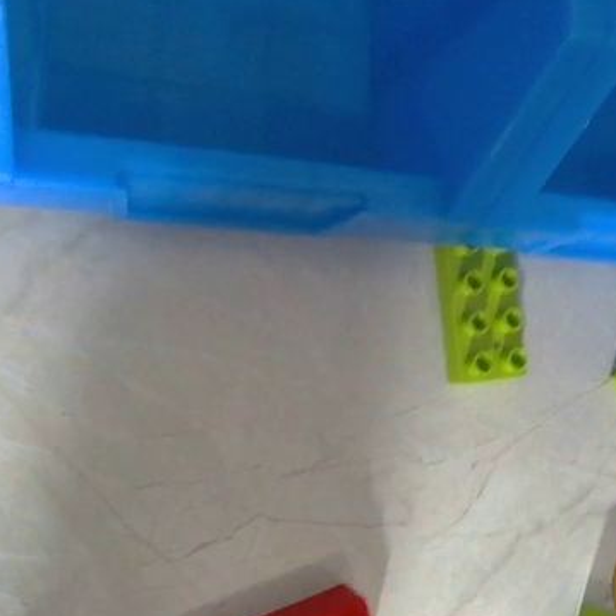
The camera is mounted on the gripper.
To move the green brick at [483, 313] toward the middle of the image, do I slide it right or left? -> left
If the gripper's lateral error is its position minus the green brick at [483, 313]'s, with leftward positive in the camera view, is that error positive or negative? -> positive
